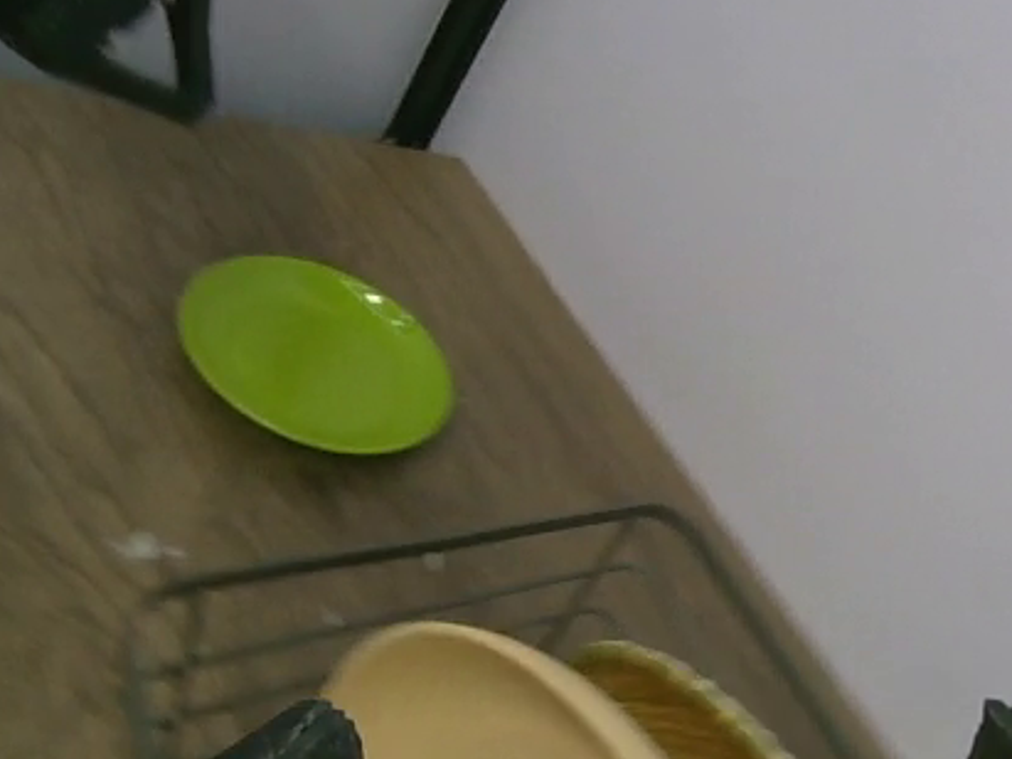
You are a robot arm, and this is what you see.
How far back from the lens is the plate at (316, 353)? Measure in cm. Reply in plain English.
54.9 cm.

Ignore everything else; how wide is the plate at (316, 353)? Measure in cm. Reply in plain English.
roughly 15.3 cm

